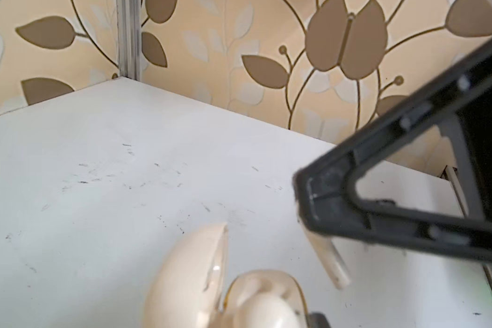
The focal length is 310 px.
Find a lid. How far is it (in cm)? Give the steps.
Pixel: (187, 288)
Edges: (147, 297), (216, 313)
Size in pixels = √((216 − 147)² + (313 − 297)²) = 71 px
Real size ≈ 1.7 cm
Distance from the camera = focal length × real size / size in pixels = 310 × 1.7 / 71 = 7.4 cm
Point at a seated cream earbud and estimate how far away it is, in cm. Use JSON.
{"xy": [264, 320], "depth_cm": 6.8}
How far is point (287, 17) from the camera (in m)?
0.608
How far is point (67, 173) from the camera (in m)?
0.390
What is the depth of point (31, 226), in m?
0.313
